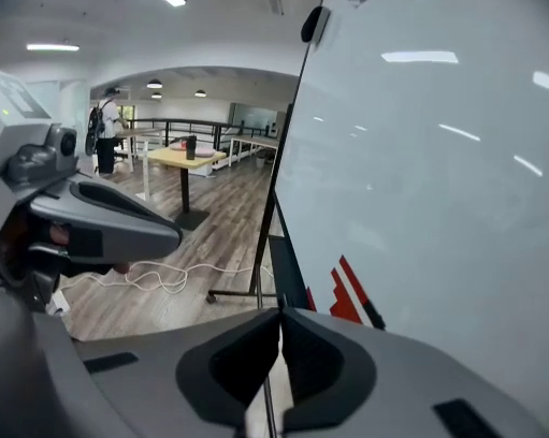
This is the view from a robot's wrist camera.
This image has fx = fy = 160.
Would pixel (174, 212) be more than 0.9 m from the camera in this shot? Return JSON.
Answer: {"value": true}
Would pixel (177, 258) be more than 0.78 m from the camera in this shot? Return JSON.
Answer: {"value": true}
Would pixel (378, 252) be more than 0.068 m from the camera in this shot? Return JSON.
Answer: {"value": true}
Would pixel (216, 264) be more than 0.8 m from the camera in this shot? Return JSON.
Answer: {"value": true}
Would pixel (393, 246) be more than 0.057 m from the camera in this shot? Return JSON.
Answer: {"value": true}
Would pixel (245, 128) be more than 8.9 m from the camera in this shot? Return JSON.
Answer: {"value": false}
